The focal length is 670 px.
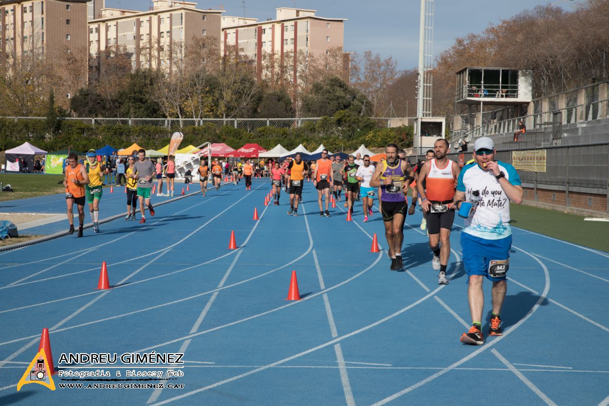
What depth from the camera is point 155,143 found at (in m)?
66.9

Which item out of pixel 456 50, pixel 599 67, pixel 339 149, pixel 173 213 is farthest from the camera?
pixel 456 50

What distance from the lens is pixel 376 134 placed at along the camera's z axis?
6306 cm

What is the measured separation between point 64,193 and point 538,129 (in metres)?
26.2

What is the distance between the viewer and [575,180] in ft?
73.8

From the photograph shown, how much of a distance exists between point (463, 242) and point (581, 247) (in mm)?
8737

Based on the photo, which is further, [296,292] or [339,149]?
[339,149]

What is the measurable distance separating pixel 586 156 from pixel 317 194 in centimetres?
1839

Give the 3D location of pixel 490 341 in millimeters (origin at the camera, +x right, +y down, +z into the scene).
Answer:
(1854, 1373, 6719)

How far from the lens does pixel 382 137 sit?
62.7 m

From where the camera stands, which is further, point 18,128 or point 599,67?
point 18,128

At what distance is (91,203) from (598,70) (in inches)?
1691

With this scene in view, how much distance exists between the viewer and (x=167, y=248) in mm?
13750

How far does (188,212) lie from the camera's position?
23625 millimetres

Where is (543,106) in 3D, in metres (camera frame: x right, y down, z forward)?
(16.22, -6.56, 45.88)

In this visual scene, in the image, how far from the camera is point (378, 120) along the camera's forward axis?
68250 millimetres

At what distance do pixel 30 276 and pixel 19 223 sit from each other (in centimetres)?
846

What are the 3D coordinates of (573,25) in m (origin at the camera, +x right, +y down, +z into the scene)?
(19.86, -13.06, 49.81)

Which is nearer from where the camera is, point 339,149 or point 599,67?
point 599,67

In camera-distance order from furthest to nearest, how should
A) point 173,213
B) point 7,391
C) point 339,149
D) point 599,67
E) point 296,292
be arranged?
point 339,149 > point 599,67 > point 173,213 > point 296,292 > point 7,391

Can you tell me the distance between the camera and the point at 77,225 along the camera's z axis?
1762cm

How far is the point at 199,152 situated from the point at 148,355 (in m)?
45.1

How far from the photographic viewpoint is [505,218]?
6.46 meters
